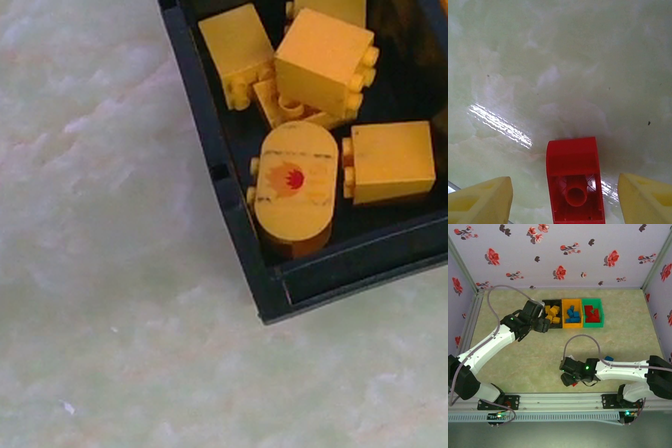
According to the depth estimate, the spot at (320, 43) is 28.9 cm from the camera.
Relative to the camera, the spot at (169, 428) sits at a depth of 29.2 cm.
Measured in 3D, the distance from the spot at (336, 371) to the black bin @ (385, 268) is 5.9 cm.
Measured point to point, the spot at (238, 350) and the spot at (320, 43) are 15.6 cm apart.
